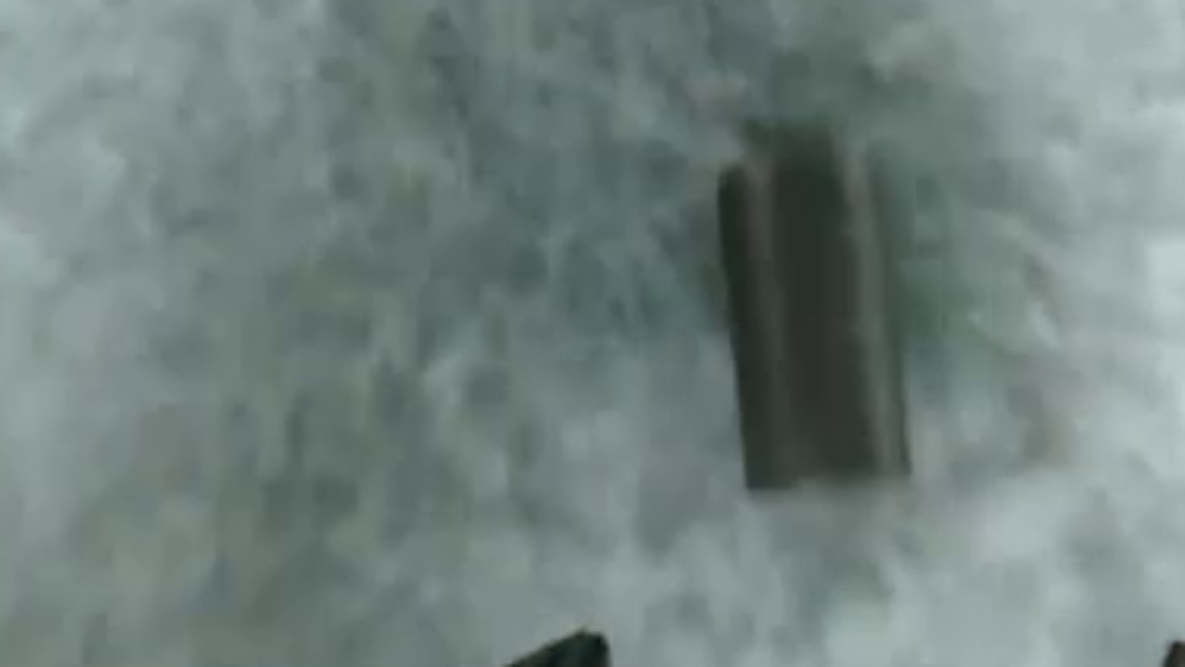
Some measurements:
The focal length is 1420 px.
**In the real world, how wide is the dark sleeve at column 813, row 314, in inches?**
roughly 0.7 inches

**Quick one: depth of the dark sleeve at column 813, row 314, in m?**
I'd say 0.147 metres.

